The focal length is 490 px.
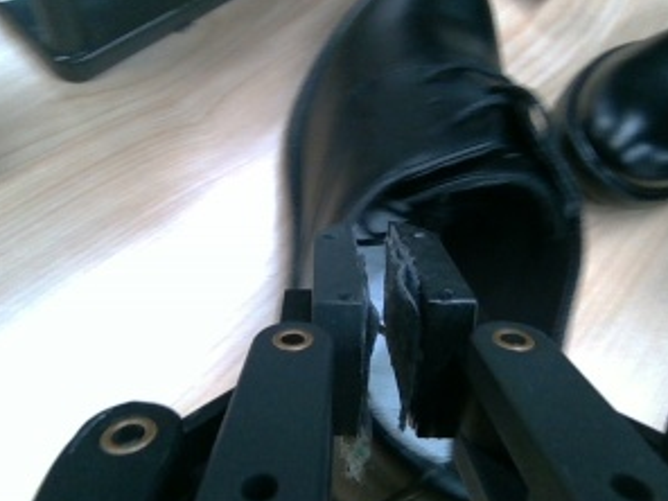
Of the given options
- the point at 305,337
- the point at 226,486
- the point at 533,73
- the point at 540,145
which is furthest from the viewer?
the point at 533,73

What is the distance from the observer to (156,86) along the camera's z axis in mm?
242

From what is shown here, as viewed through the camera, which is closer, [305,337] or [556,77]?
[305,337]

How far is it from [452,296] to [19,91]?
23.2 cm

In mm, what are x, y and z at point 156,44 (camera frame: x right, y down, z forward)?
(-91, -106, 251)

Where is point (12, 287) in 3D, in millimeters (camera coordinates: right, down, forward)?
(-129, 15, 193)

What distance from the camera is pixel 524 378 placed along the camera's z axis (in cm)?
6.6

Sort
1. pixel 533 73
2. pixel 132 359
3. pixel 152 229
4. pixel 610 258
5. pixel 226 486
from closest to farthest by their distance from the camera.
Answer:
1. pixel 226 486
2. pixel 132 359
3. pixel 152 229
4. pixel 610 258
5. pixel 533 73

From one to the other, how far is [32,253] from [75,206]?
2.7cm

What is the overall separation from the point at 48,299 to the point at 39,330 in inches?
0.51

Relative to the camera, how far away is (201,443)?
6.7cm

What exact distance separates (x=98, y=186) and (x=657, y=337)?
301 mm

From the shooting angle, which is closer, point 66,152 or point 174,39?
point 66,152

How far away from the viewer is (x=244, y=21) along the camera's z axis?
0.891ft

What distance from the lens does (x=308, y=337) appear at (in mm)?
75

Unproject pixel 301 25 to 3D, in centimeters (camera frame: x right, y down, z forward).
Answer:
(-1.9, -12.9, 28.1)

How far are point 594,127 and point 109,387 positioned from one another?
26.4cm

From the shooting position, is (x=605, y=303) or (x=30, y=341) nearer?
(x=30, y=341)

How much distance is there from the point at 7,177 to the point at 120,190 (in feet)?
0.152

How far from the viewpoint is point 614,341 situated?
26.4 centimetres

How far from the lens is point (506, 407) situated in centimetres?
6.3

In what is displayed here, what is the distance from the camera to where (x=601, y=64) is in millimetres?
296

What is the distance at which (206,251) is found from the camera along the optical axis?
22.0 centimetres
